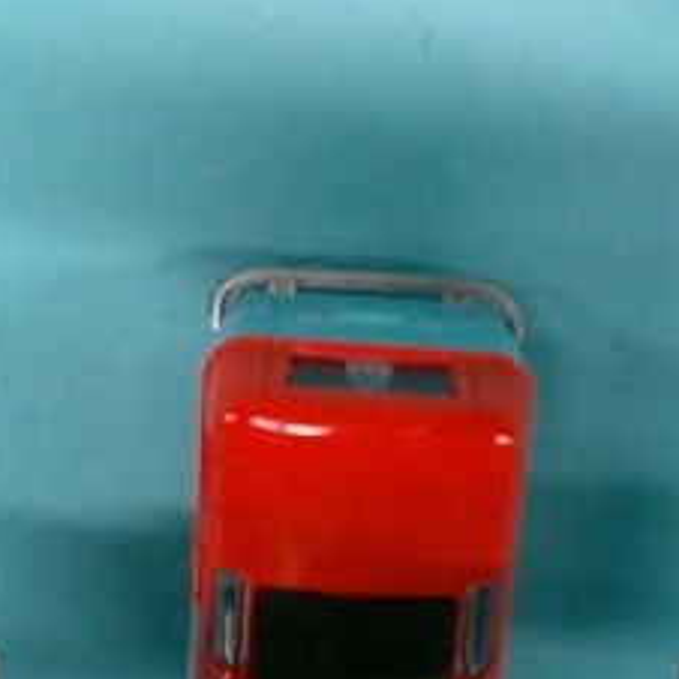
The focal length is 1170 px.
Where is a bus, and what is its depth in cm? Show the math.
Location: (362, 557)
Edges: (193, 620), (505, 634)
Apparent size = √((505 − 193)² + (634 − 620)²) = 312 px
True size ≈ 4.4 cm
Depth = focal length × true size / apparent size = 1170 × 4.4 / 312 = 16.5 cm
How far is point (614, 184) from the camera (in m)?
0.203
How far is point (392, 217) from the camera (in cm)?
20.2
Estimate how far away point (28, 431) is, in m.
0.207
